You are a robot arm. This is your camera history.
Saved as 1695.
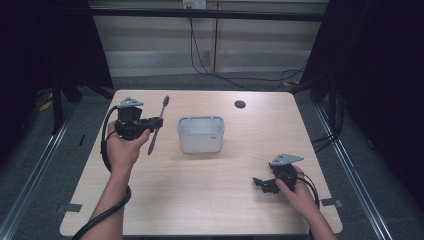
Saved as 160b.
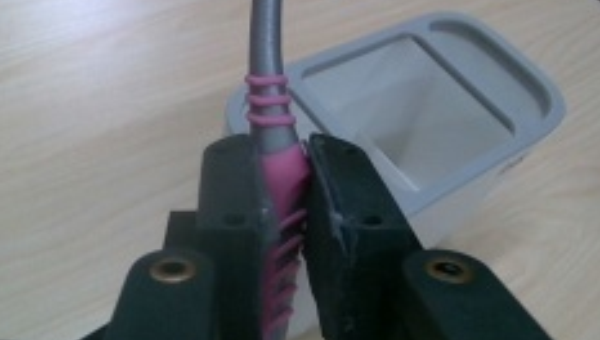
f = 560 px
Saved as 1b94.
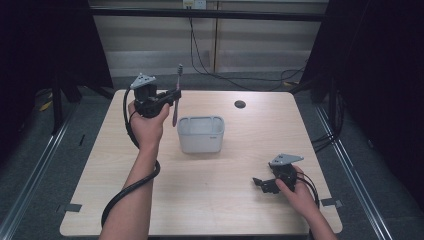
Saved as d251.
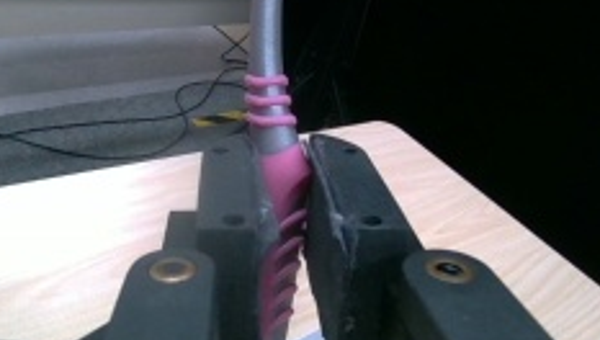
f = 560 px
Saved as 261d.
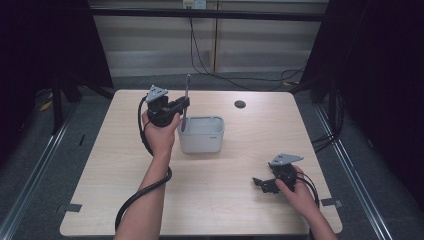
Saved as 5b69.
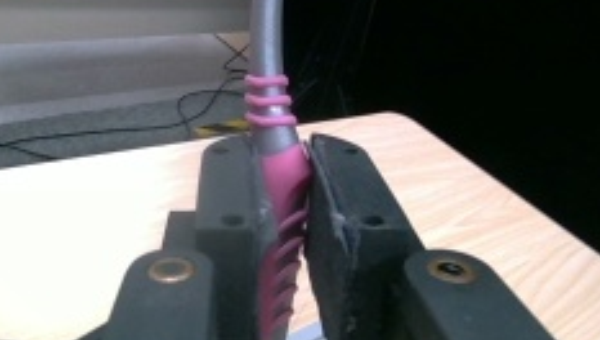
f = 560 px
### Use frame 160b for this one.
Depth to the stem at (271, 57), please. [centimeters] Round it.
It's 11 cm away.

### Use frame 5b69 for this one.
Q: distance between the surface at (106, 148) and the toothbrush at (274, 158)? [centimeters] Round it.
roughly 149 cm

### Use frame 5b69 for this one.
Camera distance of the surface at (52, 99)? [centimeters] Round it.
It's about 158 cm away.

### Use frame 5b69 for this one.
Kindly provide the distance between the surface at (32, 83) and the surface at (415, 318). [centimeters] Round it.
Close to 169 cm.

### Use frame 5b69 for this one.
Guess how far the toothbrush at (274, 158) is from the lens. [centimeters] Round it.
Its depth is about 10 cm.

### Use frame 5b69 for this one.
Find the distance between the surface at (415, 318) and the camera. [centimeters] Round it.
About 7 cm.

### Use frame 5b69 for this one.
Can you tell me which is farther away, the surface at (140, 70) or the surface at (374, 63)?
Probably the surface at (140, 70).

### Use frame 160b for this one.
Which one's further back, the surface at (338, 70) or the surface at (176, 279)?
The surface at (338, 70).

